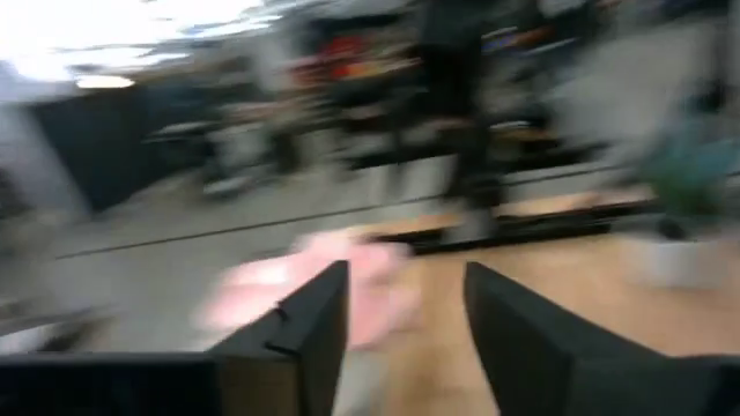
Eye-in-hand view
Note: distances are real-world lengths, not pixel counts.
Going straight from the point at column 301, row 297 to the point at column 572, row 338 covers 53 millimeters.
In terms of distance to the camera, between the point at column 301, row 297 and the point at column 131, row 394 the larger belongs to the point at column 301, row 297.
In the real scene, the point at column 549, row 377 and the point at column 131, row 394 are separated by 61 millimeters, point to point.
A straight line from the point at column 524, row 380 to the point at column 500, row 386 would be 13 millimeters long.
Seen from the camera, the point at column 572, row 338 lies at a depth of 63 millimeters.
